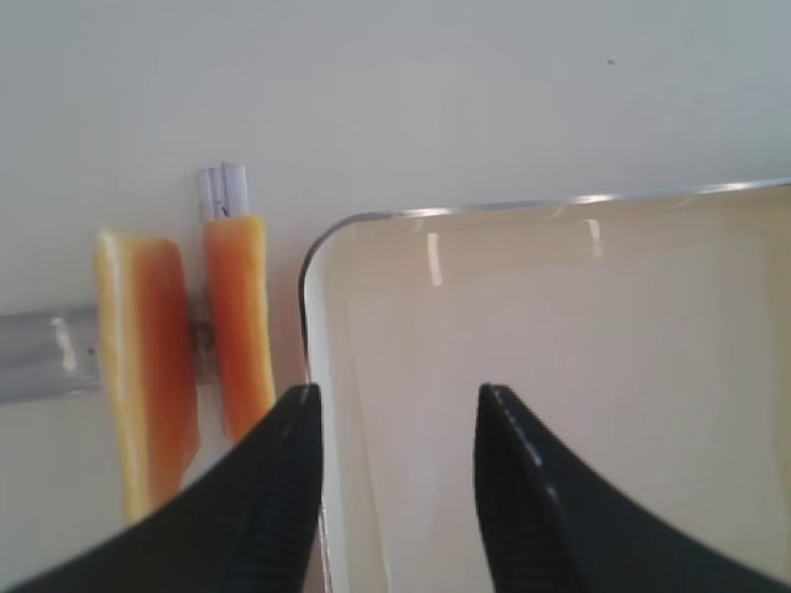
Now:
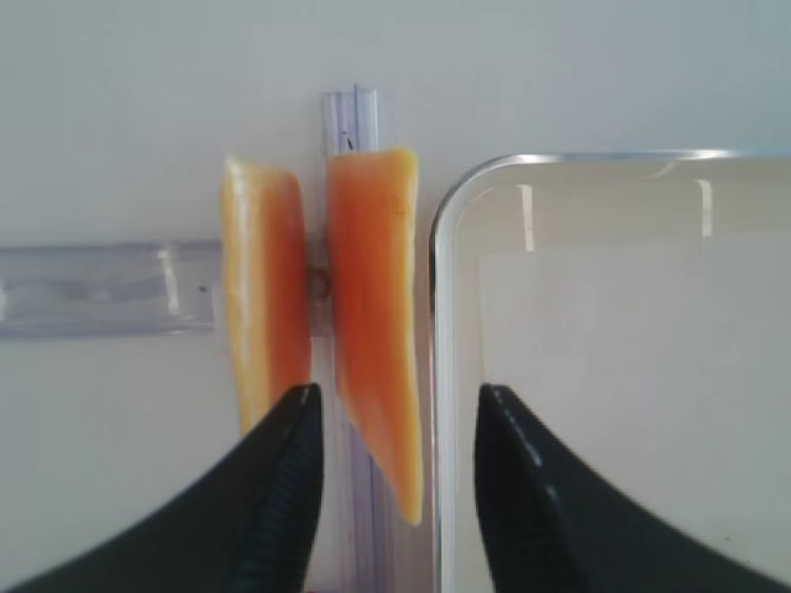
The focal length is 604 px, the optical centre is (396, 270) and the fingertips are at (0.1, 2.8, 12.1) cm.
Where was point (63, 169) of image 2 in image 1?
out of view
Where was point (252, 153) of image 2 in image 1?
[133, 224]
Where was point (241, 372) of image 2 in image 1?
[121, 425]
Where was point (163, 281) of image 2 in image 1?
[58, 345]
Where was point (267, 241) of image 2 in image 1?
[141, 299]
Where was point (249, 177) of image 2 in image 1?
[121, 243]
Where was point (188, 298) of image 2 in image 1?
[84, 360]
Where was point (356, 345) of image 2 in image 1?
[229, 386]
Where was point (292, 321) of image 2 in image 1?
[172, 373]
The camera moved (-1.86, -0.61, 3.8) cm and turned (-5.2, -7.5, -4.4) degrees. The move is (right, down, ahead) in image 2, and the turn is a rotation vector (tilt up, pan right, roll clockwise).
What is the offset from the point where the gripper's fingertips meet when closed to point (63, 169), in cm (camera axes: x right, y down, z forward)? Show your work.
Match in image 1: out of view, so can't triangulate
Depth ≈ 21.8 cm
Right of the camera = (x - centre x) * depth / focal length = (63 - 396) * 21.8 / 604 = -12.0 cm
Down from the camera = (y - centre y) * depth / focal length = (169 - 270) * 21.8 / 604 = -3.6 cm
Offset = (right, down, depth) - fingertips = (-12.0, -3.6, 21.8) - (0.1, 2.8, 12.1) = (-12.1, -6.4, 9.7) cm
If I closed now, would that point be between the fingertips? no
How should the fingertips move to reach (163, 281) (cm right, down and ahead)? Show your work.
Match in image 1: (58, 345)
Lens distortion: small
Corrected for the turn = (58, 345) rotated by (5.2, 7.5, 4.4) degrees = (154, 265)
Parallax in y = 265 - 281 = -16 px
Pixels from centre = 265 - 270 = -5 px
Depth = (focal length * move down - pixels from centre * move ahead) / parallax = (604 * (-0.61) - (-5) * 3.8) / (-16) = (-368.44 - (-19)) / (-16) = -349.44 / (-16) = 21.8 cm
Right of the camera = (x - centre x) * depth / focal length = (163 - 396) * 21.8 / 604 = -8.4 cm
Down from the camera = (y - centre y) * depth / focal length = (281 - 270) * 21.8 / 604 = 0.4 cm
Offset = (right, down, depth) - fingertips = (-8.4, 0.4, 21.8) - (0.1, 2.8, 12.1) = (-8.5, -2.4, 9.7) cm
If I closed now, would that point be between the fingertips? no
